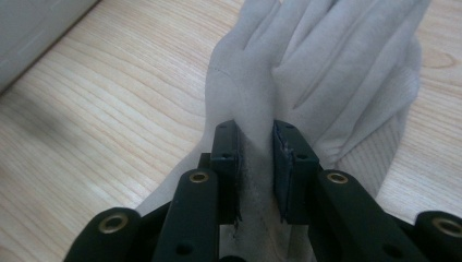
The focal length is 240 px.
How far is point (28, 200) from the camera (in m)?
0.13
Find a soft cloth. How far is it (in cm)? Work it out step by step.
Pixel: (315, 61)
Endpoints: (208, 72), (391, 160)
Apparent size = sqrt((391 - 208)**2 + (160 - 72)**2) = 203 px
Actual size ~ 10.1 cm
Depth = focal length * actual size / apparent size = 240 * 10.1 / 203 = 11.9 cm
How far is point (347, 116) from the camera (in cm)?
11.0
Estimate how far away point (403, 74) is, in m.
0.12
